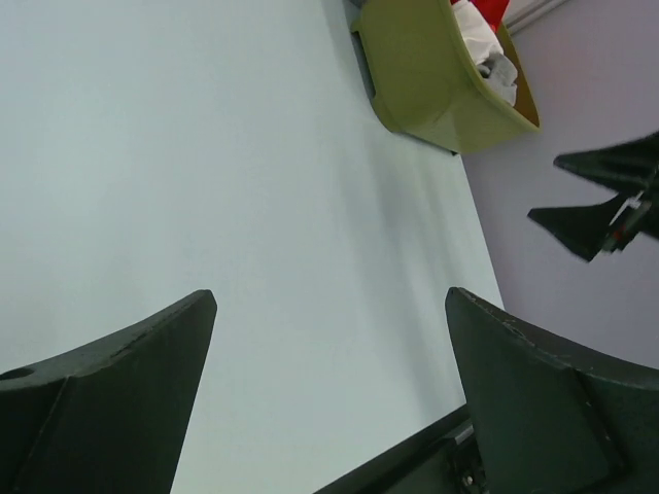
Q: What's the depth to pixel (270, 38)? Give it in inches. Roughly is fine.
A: 20 in
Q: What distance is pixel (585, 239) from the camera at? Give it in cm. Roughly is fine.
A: 43 cm
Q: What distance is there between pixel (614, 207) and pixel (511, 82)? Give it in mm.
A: 338 mm
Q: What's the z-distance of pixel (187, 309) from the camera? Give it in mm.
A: 122 mm
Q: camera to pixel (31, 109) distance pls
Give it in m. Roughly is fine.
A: 0.27 m
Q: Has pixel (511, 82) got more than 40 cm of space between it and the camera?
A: yes
